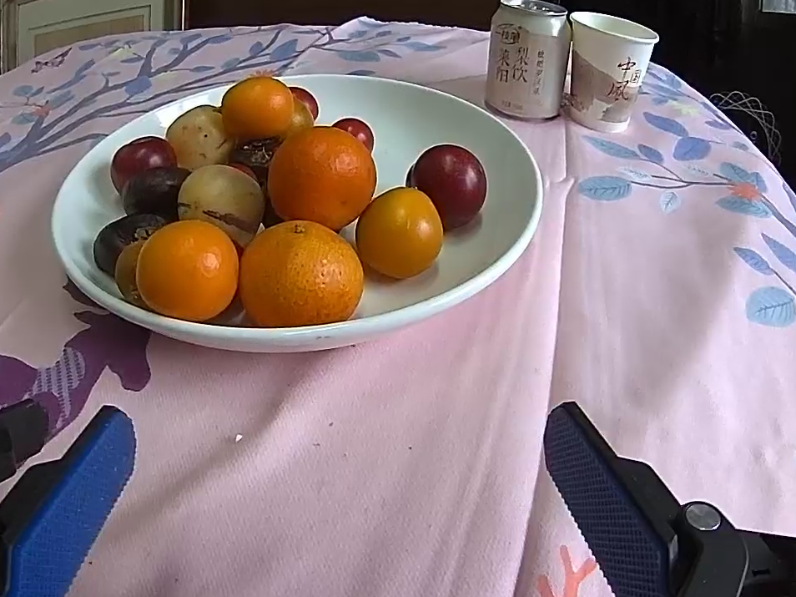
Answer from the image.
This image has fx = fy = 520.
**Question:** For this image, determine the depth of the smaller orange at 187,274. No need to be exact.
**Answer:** Around 168mm.

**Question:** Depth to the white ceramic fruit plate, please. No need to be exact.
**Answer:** Around 335mm.

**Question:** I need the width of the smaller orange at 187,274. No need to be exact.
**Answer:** Around 36mm.

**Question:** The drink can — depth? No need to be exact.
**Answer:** Around 333mm.

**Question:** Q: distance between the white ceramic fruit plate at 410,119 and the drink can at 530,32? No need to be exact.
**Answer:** Around 118mm.

